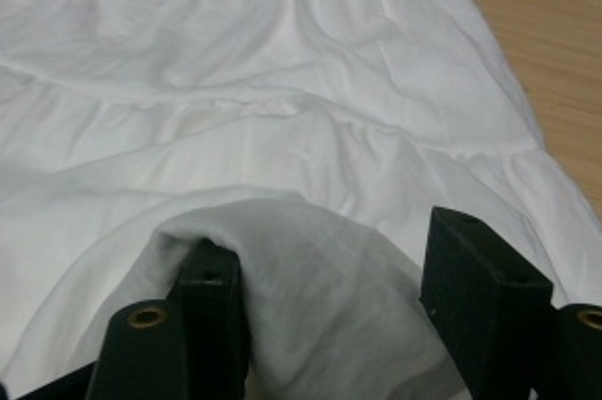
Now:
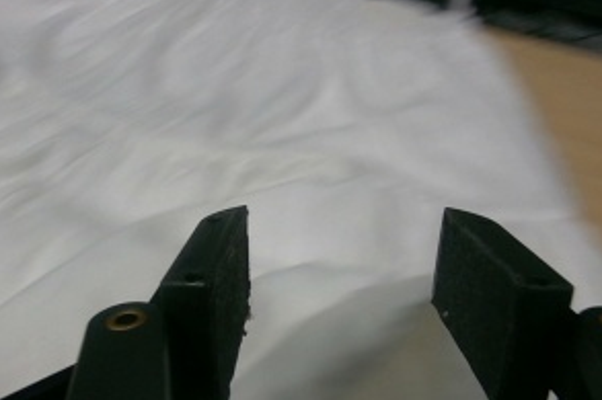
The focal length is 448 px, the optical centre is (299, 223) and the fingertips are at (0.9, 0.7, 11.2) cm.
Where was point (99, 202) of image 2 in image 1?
[27, 150]
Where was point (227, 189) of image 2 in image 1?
[172, 133]
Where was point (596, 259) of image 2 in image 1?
[561, 191]
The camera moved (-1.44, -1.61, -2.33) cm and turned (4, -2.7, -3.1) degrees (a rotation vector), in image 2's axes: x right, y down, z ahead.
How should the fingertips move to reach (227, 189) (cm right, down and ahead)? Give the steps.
Match in image 1: (172, 133)
Lens distortion: small
Without the rotation = (172, 133) rotated by (-4, 2.7, 3.1) degrees = (200, 160)
Disparity in y = 160 - 189 = -29 px
Pixels from centre = 160 - 223 = -63 px
Depth = (focal length * move down - pixels from centre * move ahead) / disparity = (448 * (-1.61) - (-63) * (-2.33)) / (-29) = (-721.28 - 146.79) / (-29) = -868.07 / (-29) = 29.9 cm
Right of the camera = (x - centre x) * depth / focal length = (227 - 299) * 29.9 / 448 = -4.8 cm
Down from the camera = (y - centre y) * depth / focal length = (189 - 223) * 29.9 / 448 = -2.3 cm
Offset = (right, down, depth) - fingertips = (-4.8, -2.3, 29.9) - (0.9, 0.7, 11.2) = (-5.7, -3.0, 18.7) cm
Would the fingertips close on that exact spot? no
